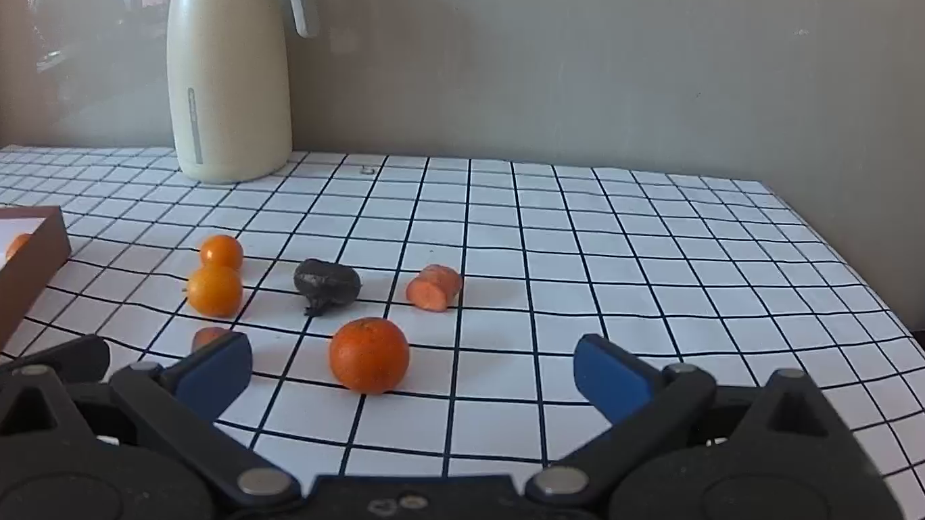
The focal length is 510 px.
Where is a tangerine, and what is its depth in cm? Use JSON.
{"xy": [218, 248], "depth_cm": 34.2}
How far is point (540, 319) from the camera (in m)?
0.317
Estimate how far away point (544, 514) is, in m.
0.051
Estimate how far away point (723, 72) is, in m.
0.501
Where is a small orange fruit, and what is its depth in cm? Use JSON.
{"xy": [368, 349], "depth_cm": 24.7}
